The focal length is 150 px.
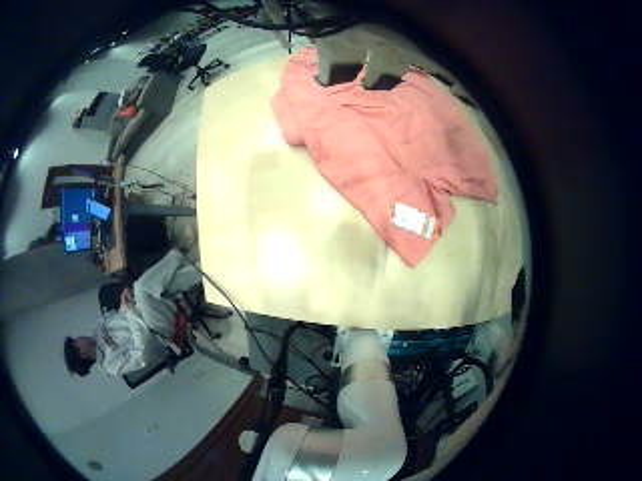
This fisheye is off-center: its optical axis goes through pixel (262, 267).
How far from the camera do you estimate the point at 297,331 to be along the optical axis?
497mm

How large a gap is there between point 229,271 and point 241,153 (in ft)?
0.95

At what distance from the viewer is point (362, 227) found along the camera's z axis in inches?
9.04

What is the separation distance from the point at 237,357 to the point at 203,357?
1.644 ft

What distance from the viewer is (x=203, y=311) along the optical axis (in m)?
1.49

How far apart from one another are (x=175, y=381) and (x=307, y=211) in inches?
76.90

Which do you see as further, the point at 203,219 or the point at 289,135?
the point at 203,219

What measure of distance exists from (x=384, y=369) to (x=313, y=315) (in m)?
0.17

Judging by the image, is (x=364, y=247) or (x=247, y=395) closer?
(x=364, y=247)

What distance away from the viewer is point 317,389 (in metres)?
0.47

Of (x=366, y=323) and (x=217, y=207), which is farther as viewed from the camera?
(x=217, y=207)

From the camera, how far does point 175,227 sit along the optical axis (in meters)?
1.49

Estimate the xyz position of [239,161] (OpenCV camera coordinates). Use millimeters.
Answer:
(-53, -248, 304)

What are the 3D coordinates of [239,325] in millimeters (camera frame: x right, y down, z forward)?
(-218, 572, 1387)

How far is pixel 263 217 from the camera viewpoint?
30.7cm

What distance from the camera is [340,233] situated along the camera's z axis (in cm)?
24.9

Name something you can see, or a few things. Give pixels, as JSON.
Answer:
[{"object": "whole garment", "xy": [382, 131]}]

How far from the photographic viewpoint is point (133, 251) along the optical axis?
120.1 centimetres
